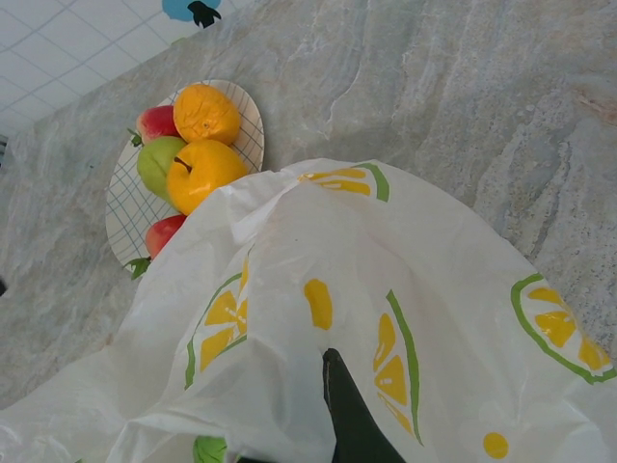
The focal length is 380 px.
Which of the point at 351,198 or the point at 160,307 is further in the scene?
the point at 160,307

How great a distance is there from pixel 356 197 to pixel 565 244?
173 mm

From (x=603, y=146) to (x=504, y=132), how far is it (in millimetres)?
65

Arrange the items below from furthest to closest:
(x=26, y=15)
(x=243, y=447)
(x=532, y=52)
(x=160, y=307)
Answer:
(x=26, y=15) → (x=532, y=52) → (x=160, y=307) → (x=243, y=447)

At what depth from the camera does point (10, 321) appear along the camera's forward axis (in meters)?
0.558

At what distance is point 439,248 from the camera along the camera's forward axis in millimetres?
181

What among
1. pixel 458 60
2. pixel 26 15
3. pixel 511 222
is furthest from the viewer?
pixel 26 15

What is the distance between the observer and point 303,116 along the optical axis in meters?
0.399

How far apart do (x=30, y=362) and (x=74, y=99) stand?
0.468m

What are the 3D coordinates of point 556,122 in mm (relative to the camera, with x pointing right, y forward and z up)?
(183, 280, 82)

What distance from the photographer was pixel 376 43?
381 mm

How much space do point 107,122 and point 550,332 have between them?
63.7 cm

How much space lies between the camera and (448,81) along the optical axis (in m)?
0.331

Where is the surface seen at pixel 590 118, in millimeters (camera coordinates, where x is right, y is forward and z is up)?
(202, 270, 82)

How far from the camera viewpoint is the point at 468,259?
0.185 m

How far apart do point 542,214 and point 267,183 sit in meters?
0.196

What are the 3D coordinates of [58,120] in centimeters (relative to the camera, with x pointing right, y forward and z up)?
(-45.8, 67.3, 20.2)

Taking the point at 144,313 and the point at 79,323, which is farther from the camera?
the point at 79,323

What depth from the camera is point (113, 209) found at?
0.497 metres

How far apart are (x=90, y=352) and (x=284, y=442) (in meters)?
0.483

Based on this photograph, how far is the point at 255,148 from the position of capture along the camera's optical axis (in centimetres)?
40.5

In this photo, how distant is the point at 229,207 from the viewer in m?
0.254
